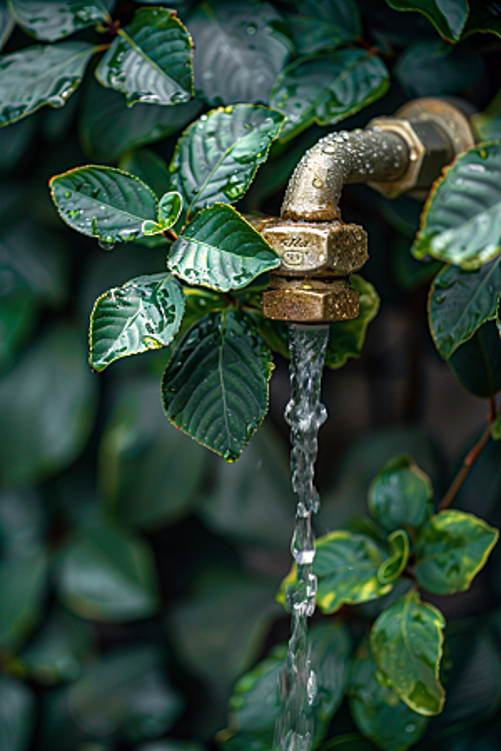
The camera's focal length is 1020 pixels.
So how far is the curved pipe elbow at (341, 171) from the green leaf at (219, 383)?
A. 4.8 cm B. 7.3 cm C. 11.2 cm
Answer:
B
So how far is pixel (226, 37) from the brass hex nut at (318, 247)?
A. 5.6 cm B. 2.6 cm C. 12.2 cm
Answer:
C
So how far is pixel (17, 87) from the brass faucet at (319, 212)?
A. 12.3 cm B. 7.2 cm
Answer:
A
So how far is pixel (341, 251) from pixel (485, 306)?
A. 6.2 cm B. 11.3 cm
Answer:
A
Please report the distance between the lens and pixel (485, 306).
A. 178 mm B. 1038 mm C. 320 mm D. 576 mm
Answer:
C
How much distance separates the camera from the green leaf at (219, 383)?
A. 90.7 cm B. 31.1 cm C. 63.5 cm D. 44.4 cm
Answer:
B
